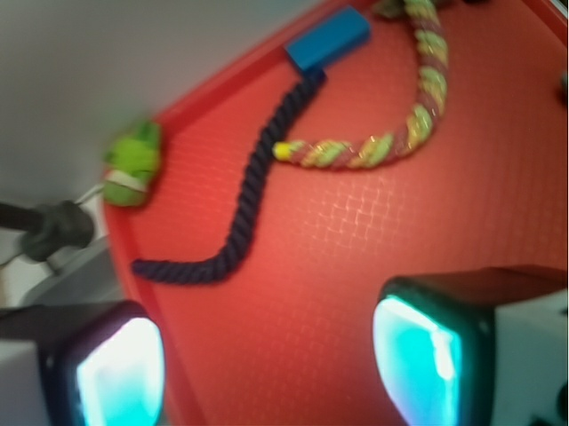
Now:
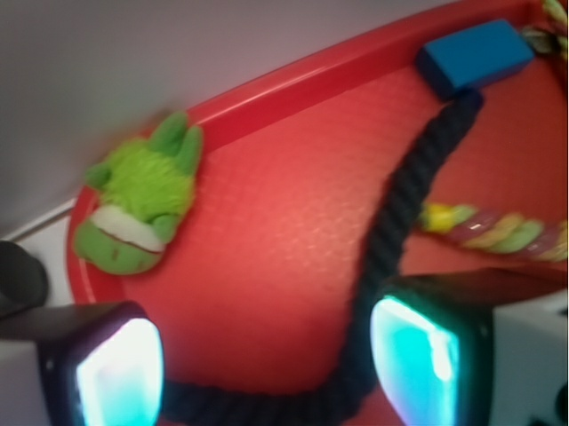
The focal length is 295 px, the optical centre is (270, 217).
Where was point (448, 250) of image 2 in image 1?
[300, 171]
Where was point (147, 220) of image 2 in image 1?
[133, 175]
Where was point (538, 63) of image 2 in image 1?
[385, 30]
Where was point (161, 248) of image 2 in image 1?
[145, 190]
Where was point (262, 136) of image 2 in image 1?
[199, 123]
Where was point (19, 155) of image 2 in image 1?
[72, 151]
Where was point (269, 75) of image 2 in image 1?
[196, 86]
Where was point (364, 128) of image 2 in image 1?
[255, 106]
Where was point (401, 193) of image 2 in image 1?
[263, 140]
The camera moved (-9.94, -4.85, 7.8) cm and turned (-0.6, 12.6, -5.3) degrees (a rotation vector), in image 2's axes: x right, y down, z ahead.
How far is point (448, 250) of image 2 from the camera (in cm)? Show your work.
In image 1: (300, 171)
Lens distortion: too large to triangulate
Depth by eye ≈ 12.6 cm
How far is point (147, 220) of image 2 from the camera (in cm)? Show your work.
In image 1: (133, 175)
Lens distortion: small
With the camera's turn undone = (133, 175) rotated by (0.6, -12.6, 5.3) degrees = (49, 148)
Disparity in x = 49 - 147 = -98 px
Pixels from centre = 49 - 270 = -221 px
Depth = (focal length * move right - pixels from centre * move ahead) / disparity = (295 * (-9.94) - (-221) * 7.8) / (-98) = (-2932.3 - (-1723.8)) / (-98) = -1208.5 / (-98) = 12.3 cm
